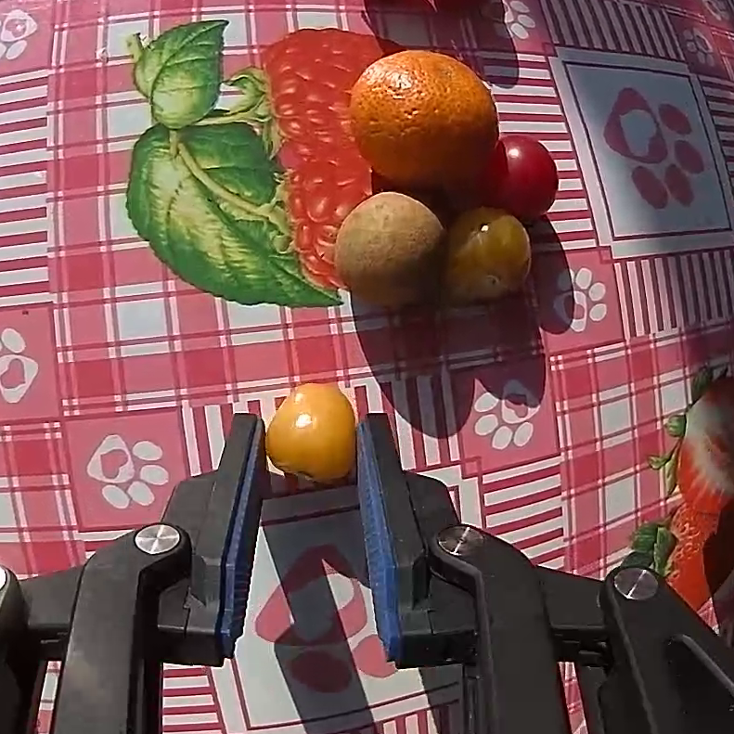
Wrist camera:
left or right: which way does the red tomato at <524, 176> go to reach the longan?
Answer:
left
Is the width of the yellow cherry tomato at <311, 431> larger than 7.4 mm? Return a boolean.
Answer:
True
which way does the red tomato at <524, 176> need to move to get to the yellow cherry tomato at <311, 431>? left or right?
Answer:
left
